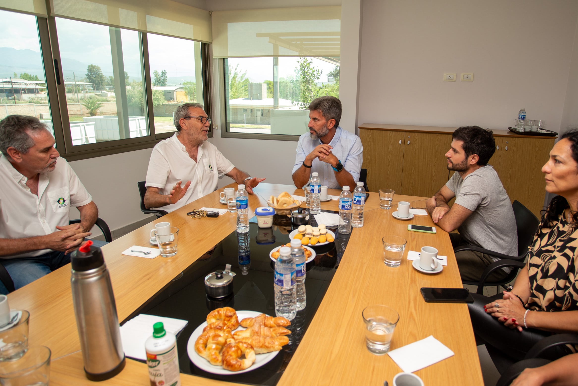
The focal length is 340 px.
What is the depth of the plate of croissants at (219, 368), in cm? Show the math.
Edge pixels: (188, 339), (261, 314)
Real size ≈ 23.3 cm
Size in pixels = √((261 − 188)² + (339 − 314)²) = 77 px
Distance = focal length × real size / size in pixels = 340 × 23.3 / 77 = 102.9 cm
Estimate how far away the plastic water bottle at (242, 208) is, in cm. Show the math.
Edge pixels: (241, 184), (243, 233)
Real size ≈ 27.4 cm
Size in pixels = √((243 − 241)² + (233 − 184)²) = 49 px
Distance = focal length × real size / size in pixels = 340 × 27.4 / 49 = 190.1 cm
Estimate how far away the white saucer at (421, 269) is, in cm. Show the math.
Edge pixels: (412, 265), (443, 266)
Real size ≈ 14.0 cm
Size in pixels = √((443 − 412)² + (266 − 265)²) = 31 px
Distance = focal length × real size / size in pixels = 340 × 14.0 / 31 = 153.5 cm
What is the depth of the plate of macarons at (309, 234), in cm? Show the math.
Edge pixels: (289, 236), (334, 234)
Real size ≈ 23.9 cm
Size in pixels = √((334 − 289)² + (236 − 234)²) = 45 px
Distance = focal length × real size / size in pixels = 340 × 23.9 / 45 = 180.6 cm
